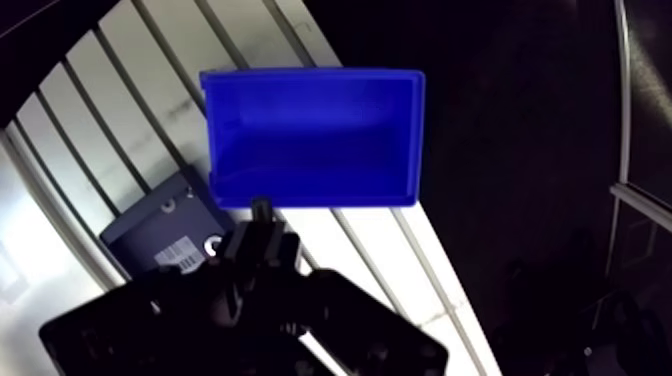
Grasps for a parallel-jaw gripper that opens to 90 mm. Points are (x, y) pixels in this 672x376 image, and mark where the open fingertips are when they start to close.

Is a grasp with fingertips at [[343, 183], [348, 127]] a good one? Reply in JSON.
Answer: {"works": false, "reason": "too_narrow"}

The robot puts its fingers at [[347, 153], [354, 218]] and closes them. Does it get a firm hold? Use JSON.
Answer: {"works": true}

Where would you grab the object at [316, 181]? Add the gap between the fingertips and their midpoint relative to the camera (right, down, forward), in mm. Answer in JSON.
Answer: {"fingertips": [[302, 42], [314, 98]], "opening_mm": 44, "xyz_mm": [-17, -96, 276]}

